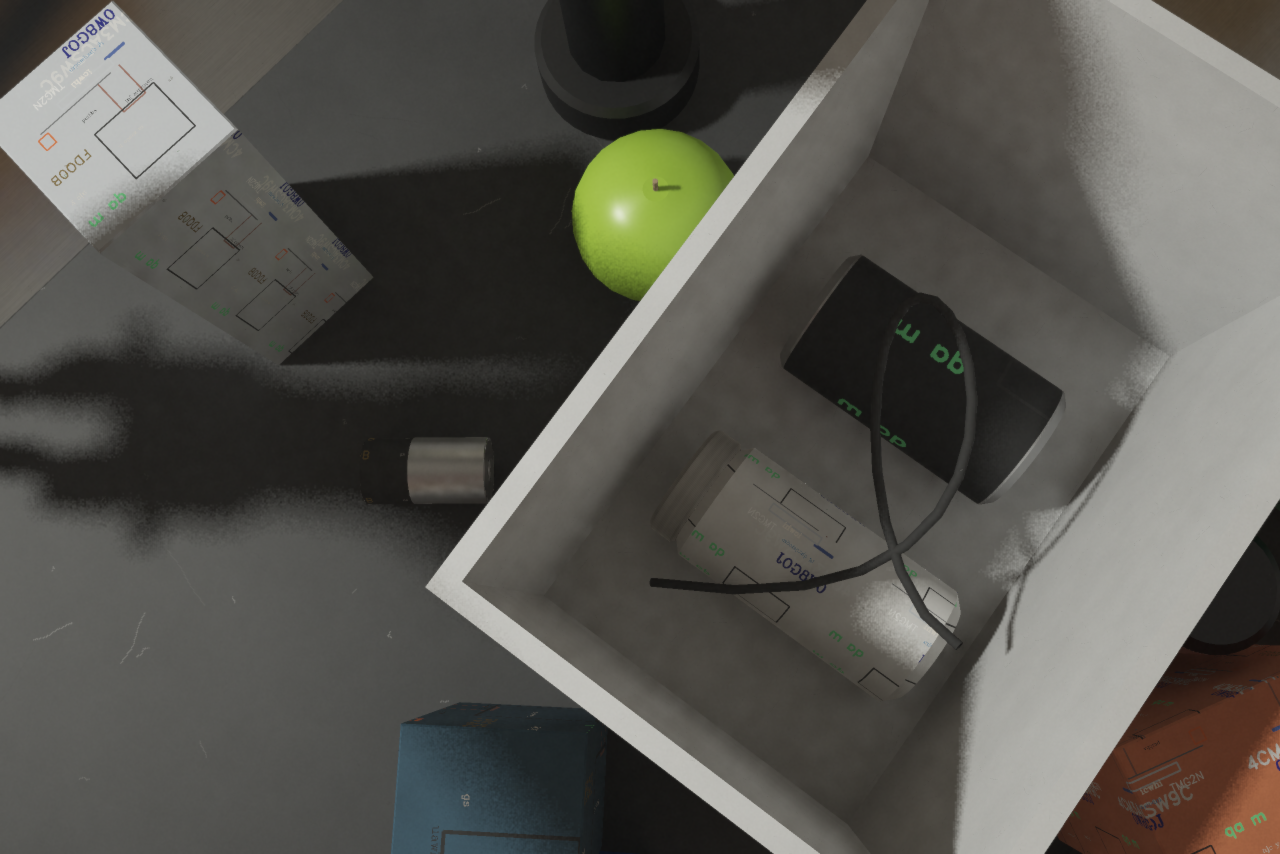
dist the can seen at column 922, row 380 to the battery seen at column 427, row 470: 9 in
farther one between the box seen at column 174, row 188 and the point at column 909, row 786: the point at column 909, row 786
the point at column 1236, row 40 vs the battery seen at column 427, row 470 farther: the point at column 1236, row 40
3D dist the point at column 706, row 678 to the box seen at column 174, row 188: 13 in
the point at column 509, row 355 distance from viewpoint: 24 in
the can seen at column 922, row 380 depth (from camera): 21 in
